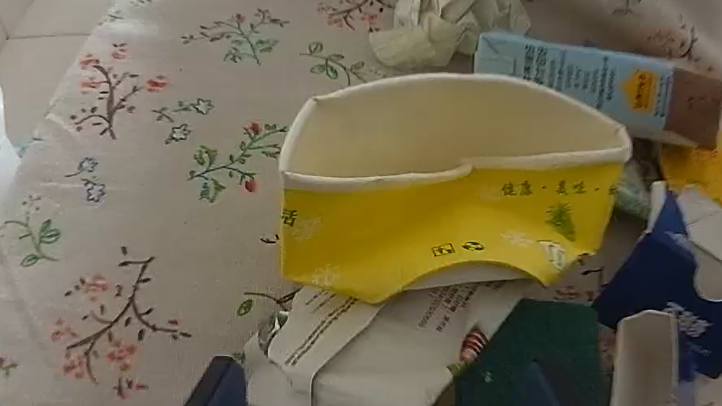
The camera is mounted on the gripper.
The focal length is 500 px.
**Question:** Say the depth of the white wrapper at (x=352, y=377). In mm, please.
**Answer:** Looks like 148 mm.

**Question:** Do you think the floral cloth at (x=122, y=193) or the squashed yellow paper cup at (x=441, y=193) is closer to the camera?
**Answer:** It's the squashed yellow paper cup.

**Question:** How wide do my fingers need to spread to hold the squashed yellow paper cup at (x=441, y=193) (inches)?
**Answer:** My estimate is 2.4 in.

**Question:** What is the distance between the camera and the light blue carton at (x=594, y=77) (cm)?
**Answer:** Roughly 20.0 cm.

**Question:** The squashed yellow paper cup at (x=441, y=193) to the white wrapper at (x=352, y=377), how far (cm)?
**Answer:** Roughly 6.2 cm.

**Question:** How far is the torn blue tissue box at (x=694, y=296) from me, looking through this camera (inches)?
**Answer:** I'd estimate 7.3 in.

